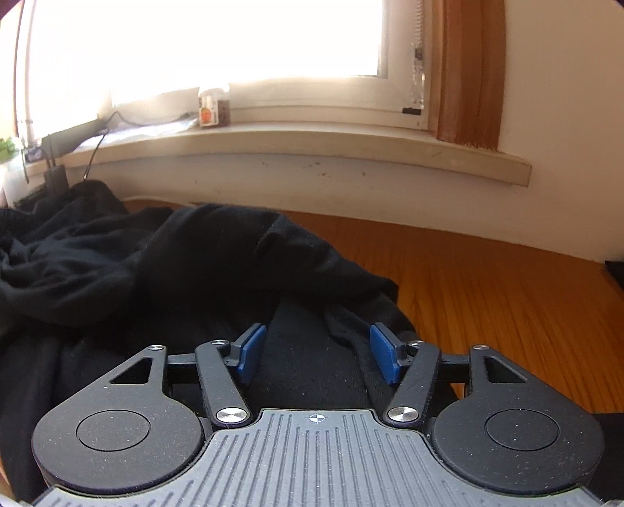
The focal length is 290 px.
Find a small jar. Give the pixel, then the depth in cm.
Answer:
(213, 107), 40.5 cm

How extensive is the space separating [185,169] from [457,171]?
0.399 metres

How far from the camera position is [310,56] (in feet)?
1.330

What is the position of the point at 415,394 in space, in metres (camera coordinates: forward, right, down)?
(0.060, 0.022, 0.031)

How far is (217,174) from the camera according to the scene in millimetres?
420

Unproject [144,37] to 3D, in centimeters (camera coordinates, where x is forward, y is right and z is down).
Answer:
(42.8, -39.1, -49.9)

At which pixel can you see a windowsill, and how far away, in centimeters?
[312,152], 34.0 centimeters

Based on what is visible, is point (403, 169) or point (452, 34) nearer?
point (452, 34)

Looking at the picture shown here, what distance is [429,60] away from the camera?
304 mm

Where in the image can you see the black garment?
(156,265)

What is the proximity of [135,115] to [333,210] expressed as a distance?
0.543 m

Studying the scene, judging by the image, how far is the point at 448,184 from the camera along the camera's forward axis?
32.7cm

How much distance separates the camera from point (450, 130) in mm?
282

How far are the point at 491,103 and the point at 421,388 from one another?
0.328m

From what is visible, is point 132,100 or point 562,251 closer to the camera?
point 562,251

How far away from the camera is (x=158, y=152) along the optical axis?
1.267ft

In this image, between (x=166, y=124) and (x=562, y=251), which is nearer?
(x=562, y=251)

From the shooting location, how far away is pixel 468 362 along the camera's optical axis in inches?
2.91

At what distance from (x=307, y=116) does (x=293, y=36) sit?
156 mm

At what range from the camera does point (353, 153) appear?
328 millimetres
